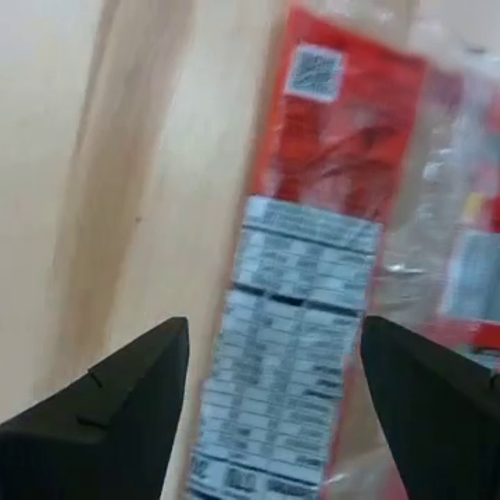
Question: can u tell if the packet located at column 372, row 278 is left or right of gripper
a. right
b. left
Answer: a. right

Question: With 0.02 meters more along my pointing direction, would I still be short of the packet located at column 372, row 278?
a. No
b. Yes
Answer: b. Yes

